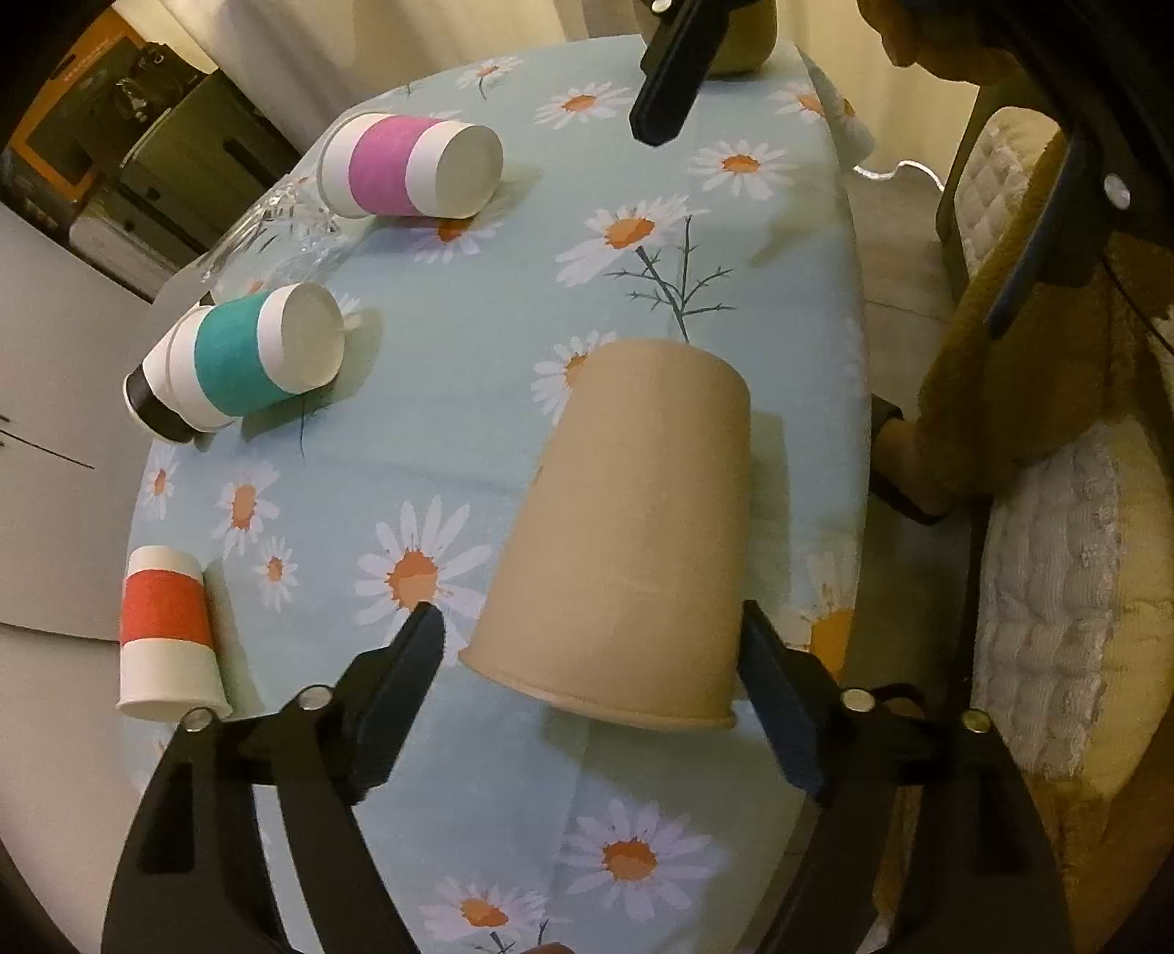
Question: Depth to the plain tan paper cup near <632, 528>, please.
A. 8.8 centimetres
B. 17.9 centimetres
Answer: A.

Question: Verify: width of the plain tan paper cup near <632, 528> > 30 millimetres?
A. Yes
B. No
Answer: A.

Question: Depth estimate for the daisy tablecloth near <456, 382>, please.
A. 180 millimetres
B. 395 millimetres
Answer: A.

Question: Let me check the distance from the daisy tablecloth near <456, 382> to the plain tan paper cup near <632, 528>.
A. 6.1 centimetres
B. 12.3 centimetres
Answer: B.

